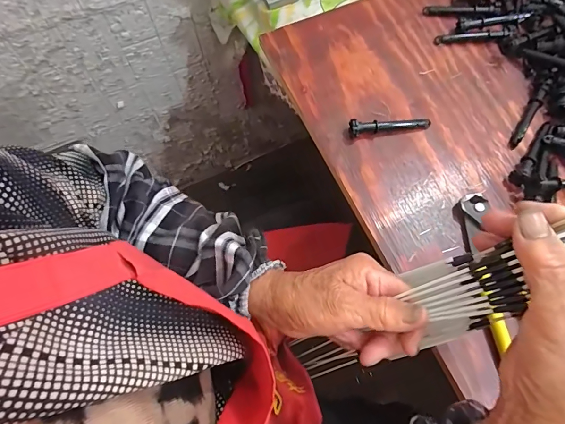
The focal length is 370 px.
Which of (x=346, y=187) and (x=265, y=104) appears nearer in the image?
(x=346, y=187)

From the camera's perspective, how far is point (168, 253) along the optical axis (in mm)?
308

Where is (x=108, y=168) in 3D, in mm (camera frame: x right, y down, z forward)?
(-148, -37, 312)

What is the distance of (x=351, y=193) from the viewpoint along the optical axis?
0.41m

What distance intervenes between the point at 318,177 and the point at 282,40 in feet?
2.44

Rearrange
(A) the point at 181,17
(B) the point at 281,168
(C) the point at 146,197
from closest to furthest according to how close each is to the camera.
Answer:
(C) the point at 146,197
(A) the point at 181,17
(B) the point at 281,168

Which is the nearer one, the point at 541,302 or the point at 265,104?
the point at 541,302

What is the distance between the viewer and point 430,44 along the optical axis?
489mm

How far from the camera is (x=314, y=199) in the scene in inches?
47.96

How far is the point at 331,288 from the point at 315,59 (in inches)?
12.91

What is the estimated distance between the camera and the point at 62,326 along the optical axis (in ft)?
0.58

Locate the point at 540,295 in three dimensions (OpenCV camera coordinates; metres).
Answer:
(0.137, 0.044, 0.195)

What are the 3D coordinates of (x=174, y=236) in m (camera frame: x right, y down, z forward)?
(-0.091, 0.021, 0.311)

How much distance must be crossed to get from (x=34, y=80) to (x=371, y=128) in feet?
2.05

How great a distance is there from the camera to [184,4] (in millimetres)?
676

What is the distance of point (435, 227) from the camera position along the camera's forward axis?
39.4 cm

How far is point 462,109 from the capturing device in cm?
44.8

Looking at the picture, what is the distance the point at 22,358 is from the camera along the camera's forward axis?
15.2 centimetres

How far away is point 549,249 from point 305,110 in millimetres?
317

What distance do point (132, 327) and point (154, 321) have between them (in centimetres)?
1.5

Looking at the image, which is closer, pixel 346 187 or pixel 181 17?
pixel 346 187

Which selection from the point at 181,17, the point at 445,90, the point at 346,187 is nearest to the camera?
the point at 346,187

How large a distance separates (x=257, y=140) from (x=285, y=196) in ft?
0.68
